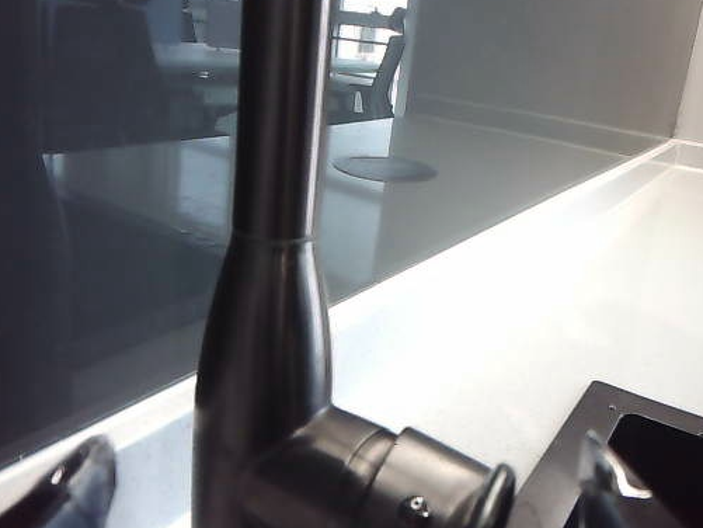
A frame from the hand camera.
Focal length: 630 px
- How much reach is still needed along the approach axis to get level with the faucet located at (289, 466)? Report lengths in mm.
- 57mm along the approach axis.
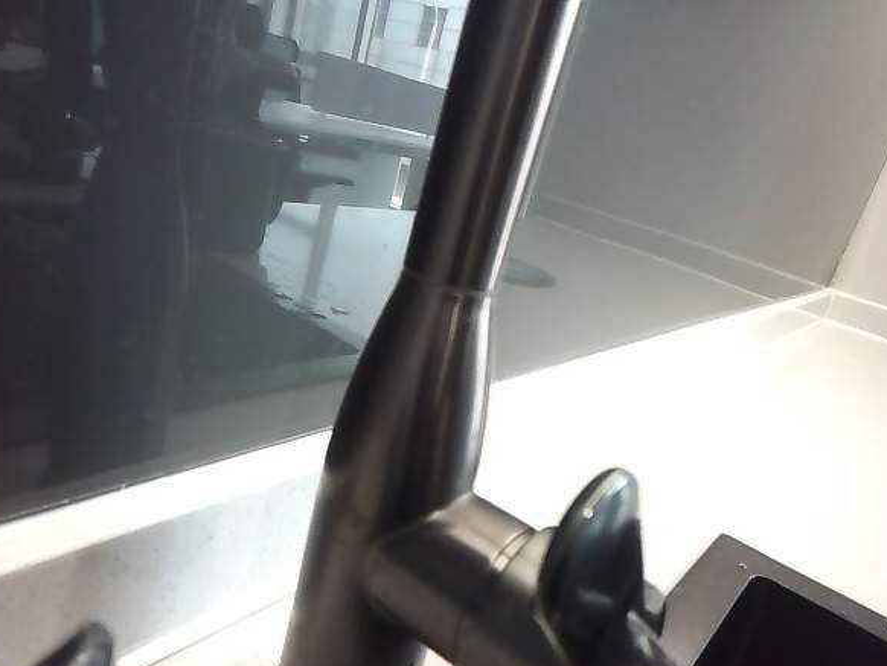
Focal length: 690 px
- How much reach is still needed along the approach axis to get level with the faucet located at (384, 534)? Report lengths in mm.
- 66mm along the approach axis.
